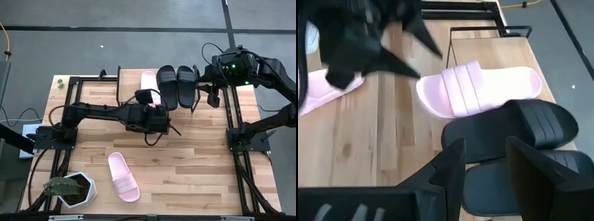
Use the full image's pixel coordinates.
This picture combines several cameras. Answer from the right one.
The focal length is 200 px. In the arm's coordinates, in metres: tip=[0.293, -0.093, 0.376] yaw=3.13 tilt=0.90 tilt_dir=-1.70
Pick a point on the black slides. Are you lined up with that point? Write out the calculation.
Black slides: at (515, 129)
Where the gripper would land, going straight down: (448, 206)
Offset right in the image ≈ 0.100 m
Offset up in the image ≈ 0.109 m
Image right, in the arm's axes = (cos(yaw), sin(yaw)) = (cos(3.13), sin(3.13)) = (-1.000, 0.012)
Image up, in the arm's axes = (-sin(yaw), cos(yaw)) = (-0.012, -1.000)
Move = offset right × image right + offset up × image up = 0.100 × (-1.000, 0.012) + 0.109 × (-0.012, -1.000) = (-0.101, -0.108) m
New position = tip + move = (0.293, -0.093) + (-0.101, -0.108) = (0.192, -0.201) m
Distance to move = √((-0.101)² + (-0.108)²) = 0.148 m
Lined up (within 0.02 m)? 0.148 ≥ 0.02, so no
